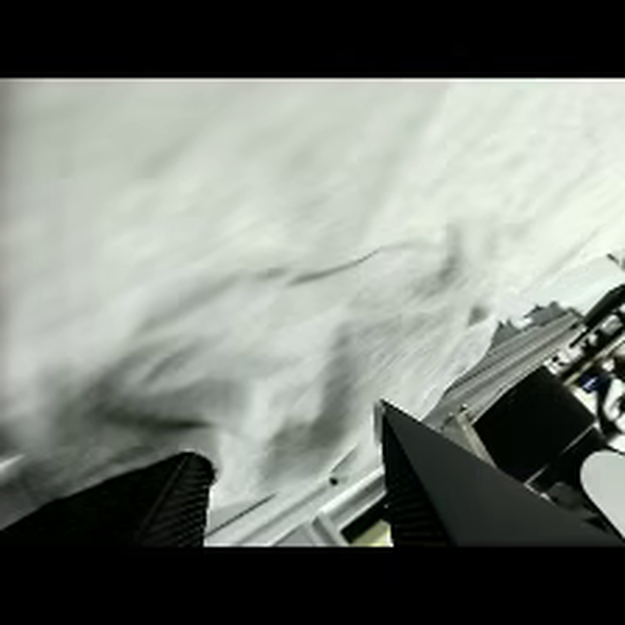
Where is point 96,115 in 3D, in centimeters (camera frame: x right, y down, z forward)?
(-3.0, -3.2, 10.4)

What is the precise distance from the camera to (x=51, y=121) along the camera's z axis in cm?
10.0

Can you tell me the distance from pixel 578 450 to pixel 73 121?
61.2 centimetres

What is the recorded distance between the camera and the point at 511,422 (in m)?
0.636

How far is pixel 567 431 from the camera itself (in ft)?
2.031

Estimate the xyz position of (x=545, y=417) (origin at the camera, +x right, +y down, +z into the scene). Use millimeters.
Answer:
(239, 88, 629)

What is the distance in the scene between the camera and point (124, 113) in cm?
10.7

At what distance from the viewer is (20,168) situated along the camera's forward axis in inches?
4.04

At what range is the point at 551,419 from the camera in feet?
2.058

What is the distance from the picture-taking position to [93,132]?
106 millimetres

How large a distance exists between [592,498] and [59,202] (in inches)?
23.31

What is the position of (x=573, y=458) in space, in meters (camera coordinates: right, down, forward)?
(0.259, 0.125, 0.615)

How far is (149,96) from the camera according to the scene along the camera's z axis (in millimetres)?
108

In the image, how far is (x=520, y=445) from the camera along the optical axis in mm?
625
